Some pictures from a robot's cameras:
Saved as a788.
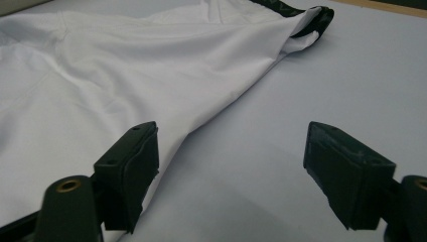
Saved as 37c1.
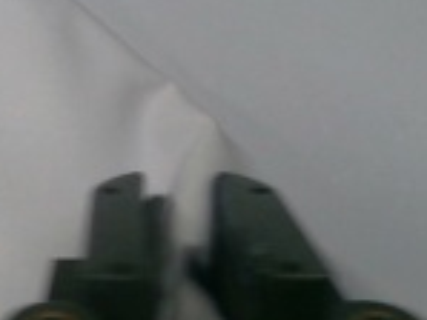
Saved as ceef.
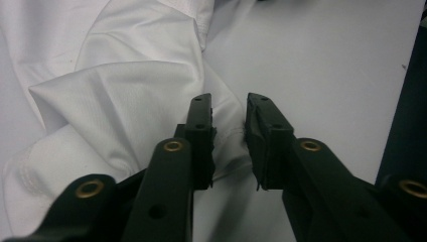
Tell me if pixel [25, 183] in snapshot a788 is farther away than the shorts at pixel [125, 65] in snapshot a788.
No
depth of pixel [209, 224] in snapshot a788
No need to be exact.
12 cm
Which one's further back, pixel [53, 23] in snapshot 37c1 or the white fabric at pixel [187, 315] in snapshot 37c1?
Pixel [53, 23] in snapshot 37c1
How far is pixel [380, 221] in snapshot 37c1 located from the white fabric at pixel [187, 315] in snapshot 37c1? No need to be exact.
5 cm
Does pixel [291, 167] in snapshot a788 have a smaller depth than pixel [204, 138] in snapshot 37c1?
No
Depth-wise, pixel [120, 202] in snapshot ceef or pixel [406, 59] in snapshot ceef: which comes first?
Pixel [120, 202] in snapshot ceef
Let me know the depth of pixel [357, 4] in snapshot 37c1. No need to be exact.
15 cm
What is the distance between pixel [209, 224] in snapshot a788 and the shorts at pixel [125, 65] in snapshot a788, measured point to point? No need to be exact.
17 cm
